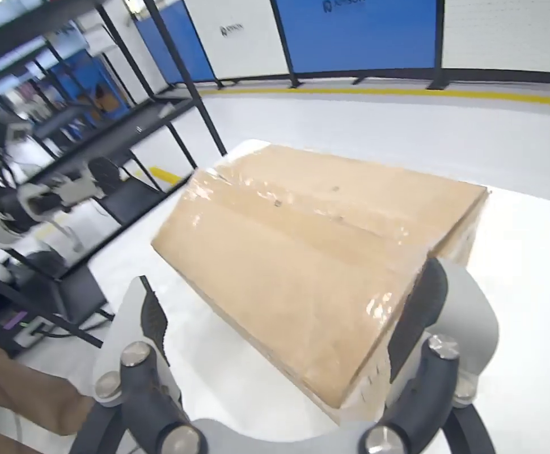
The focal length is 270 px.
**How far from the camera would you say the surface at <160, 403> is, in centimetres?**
6.5 centimetres.

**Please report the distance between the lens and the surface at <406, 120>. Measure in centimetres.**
188.0 centimetres.

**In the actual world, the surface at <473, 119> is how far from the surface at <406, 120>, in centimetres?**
41.7 centimetres.

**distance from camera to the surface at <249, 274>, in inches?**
10.6 inches.

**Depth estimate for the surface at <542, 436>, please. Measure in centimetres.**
21.2 centimetres.

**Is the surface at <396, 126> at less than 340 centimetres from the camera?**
Yep.

